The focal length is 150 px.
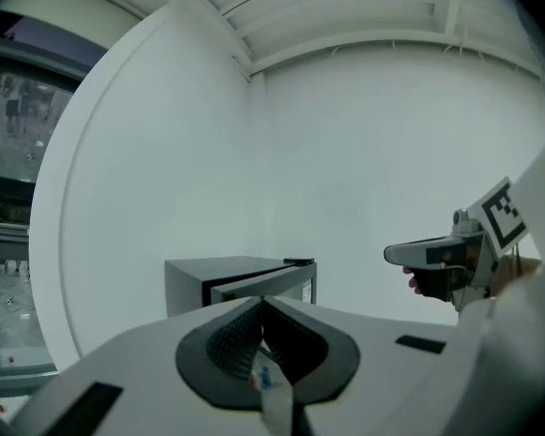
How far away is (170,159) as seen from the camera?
525mm

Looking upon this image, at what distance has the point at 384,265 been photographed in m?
0.69

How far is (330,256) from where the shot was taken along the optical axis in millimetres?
820

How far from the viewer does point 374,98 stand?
0.77 metres

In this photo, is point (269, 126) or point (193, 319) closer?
point (193, 319)

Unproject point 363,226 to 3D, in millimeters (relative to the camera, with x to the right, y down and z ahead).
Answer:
(498, 49, 763)

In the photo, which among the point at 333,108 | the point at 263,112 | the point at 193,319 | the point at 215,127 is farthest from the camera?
the point at 263,112

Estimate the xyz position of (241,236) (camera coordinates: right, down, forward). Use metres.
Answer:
(-0.197, 0.120, 0.925)

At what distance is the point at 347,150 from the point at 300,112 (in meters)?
0.48

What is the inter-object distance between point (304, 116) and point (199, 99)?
2.383 ft

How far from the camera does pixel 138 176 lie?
0.41m

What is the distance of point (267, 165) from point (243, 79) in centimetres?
94.0

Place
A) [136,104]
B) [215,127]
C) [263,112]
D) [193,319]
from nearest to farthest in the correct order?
[193,319] → [136,104] → [215,127] → [263,112]

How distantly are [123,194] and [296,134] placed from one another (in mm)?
1055

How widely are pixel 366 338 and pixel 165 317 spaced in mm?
686

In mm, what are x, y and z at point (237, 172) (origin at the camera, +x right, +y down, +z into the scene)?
(-227, -301, 933)

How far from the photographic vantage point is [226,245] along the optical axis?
2.611ft

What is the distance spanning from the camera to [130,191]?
383 millimetres

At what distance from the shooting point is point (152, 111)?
1.417ft

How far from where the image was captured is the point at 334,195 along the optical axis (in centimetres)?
84.6

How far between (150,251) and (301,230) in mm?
778

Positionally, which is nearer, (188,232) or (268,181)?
(188,232)

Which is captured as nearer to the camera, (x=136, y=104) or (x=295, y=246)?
(x=136, y=104)
